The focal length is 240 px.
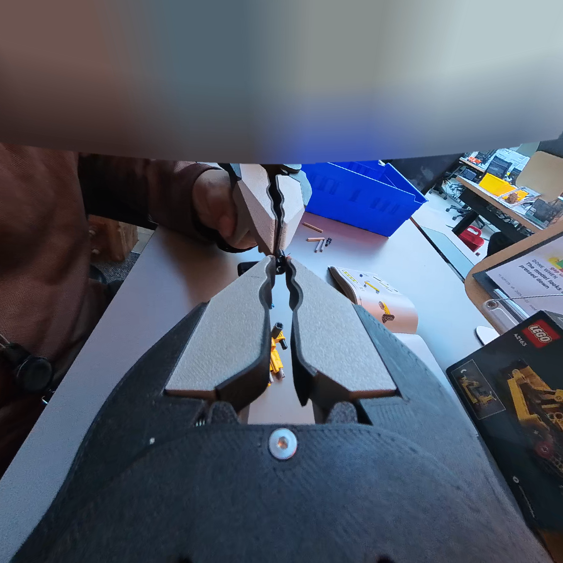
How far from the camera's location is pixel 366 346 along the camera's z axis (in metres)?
0.077

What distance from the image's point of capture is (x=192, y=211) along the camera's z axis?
0.274 meters

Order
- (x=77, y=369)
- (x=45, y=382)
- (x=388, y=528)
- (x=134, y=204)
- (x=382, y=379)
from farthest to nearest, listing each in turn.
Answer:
(x=134, y=204)
(x=45, y=382)
(x=77, y=369)
(x=382, y=379)
(x=388, y=528)

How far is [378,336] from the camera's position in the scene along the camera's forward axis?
0.266ft

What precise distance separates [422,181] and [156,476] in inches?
68.50

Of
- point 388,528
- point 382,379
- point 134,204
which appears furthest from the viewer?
point 134,204

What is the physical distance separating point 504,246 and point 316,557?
2467 mm

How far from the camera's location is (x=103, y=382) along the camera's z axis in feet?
0.552

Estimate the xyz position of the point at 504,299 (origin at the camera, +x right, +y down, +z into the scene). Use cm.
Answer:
(28.0, 2.2, 29.7)

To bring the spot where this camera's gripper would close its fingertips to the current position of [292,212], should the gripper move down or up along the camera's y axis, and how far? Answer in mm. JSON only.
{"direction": "up", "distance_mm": 39}

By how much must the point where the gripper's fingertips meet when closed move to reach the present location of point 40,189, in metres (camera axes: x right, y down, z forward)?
(-0.207, -0.065, 0.050)

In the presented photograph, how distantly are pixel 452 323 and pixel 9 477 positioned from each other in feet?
1.598

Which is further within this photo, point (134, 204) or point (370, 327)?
point (134, 204)

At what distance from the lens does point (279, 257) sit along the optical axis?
0.487 ft

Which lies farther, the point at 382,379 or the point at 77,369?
the point at 77,369

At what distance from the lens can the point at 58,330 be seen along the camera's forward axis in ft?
0.756

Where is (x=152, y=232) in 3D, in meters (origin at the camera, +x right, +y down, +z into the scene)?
(-0.732, -0.280, 1.339)

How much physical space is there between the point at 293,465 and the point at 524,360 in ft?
0.948

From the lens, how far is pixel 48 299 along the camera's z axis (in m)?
0.222

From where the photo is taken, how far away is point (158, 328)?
210 mm

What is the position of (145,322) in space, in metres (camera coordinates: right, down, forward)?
(-0.121, 0.036, 0.209)

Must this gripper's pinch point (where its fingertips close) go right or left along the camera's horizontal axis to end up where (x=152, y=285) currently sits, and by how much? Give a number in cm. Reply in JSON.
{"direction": "left", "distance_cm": 13.0}

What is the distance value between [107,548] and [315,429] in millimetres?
39

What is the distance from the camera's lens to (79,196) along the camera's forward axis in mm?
250

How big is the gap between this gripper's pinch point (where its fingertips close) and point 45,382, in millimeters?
228

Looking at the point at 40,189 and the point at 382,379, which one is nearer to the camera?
the point at 382,379

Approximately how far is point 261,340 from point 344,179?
0.423 meters
